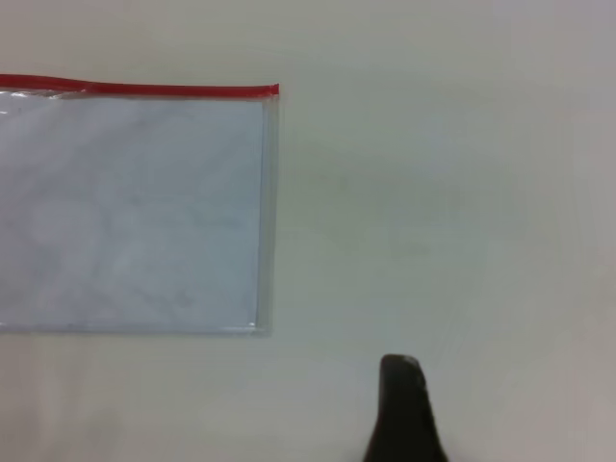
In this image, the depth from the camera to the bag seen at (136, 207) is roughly 0.515 m.
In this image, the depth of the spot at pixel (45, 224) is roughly 0.510 m.
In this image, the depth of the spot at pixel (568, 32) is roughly 0.585 m.
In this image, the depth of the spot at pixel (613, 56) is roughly 0.575 m.
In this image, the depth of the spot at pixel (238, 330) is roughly 0.479 m.
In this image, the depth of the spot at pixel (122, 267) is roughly 0.496 m.
